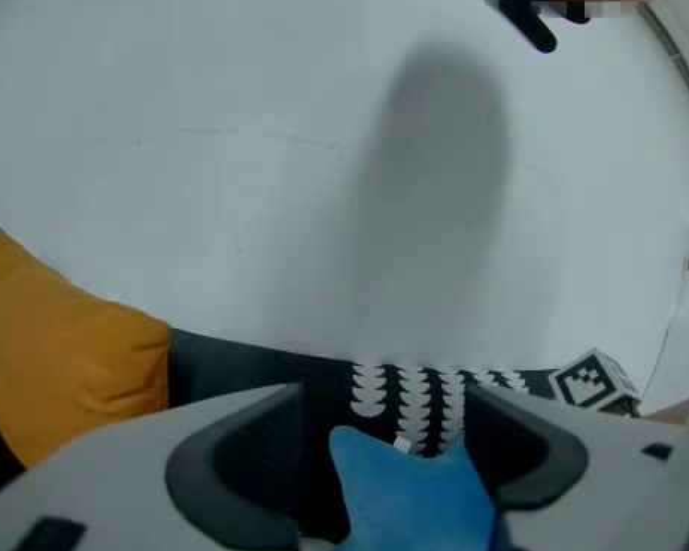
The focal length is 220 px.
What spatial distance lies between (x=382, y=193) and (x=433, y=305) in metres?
0.167

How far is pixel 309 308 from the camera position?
297 millimetres

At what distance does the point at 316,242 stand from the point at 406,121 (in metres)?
0.204

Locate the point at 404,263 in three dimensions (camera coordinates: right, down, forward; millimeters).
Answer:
(79, -16, 288)

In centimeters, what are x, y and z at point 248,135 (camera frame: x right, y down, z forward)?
(-13.7, -19.0, 27.9)

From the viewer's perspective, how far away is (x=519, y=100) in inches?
9.73

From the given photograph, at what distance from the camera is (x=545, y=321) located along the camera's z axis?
298 mm

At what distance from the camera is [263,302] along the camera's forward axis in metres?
0.298

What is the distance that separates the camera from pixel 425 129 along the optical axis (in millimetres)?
264

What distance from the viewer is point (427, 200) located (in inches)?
10.91

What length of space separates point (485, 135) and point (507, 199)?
0.335 feet

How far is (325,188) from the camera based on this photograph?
0.281 meters

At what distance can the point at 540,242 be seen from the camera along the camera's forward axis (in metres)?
0.278

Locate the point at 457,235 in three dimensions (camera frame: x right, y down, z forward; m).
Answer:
(0.152, -0.056, 0.281)

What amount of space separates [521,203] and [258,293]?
0.401 metres

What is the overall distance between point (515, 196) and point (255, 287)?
0.394 metres

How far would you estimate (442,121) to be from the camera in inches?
10.30

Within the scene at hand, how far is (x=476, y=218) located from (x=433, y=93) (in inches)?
7.69
